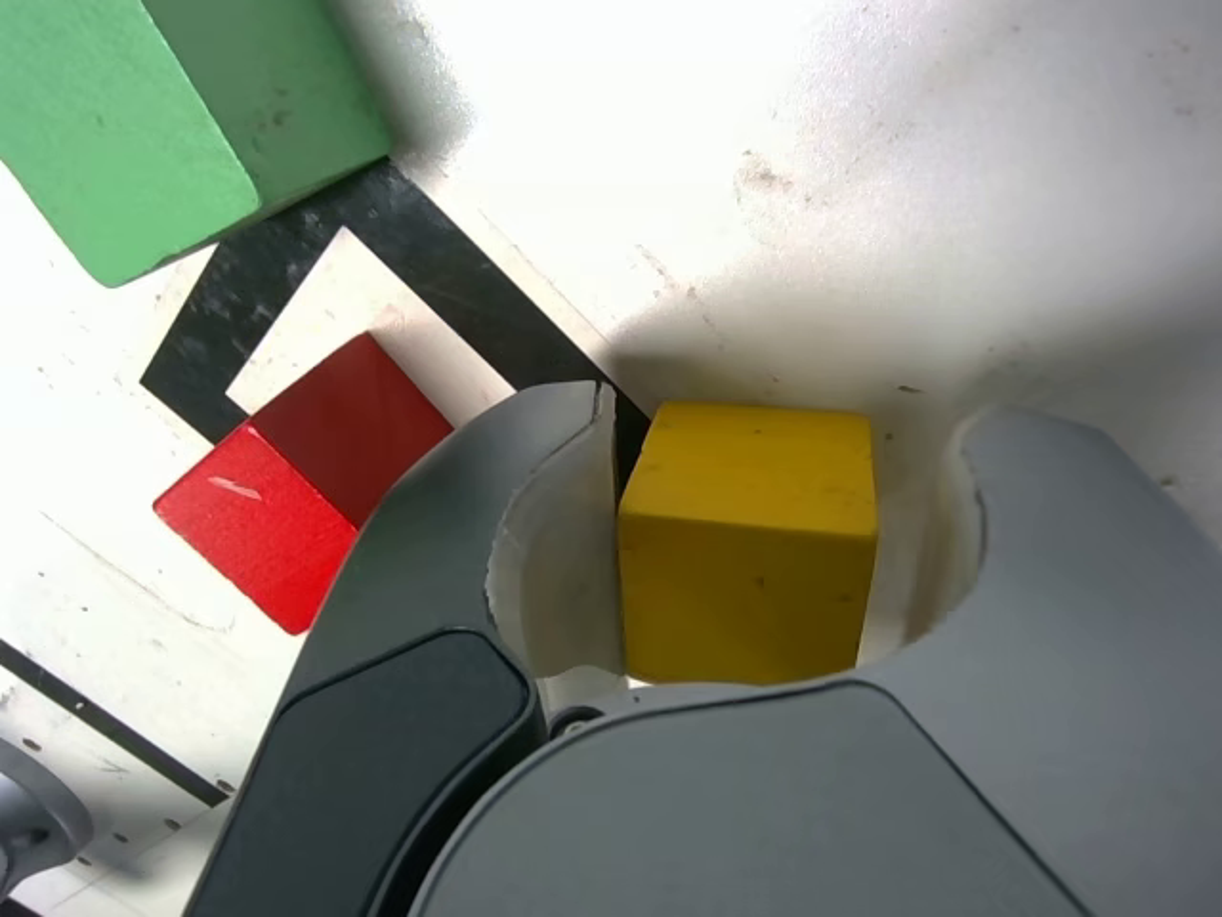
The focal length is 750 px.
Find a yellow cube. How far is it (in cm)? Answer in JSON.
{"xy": [749, 516], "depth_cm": 11.3}
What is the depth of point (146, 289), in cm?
17.1
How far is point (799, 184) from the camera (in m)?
0.123
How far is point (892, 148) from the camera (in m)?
0.117
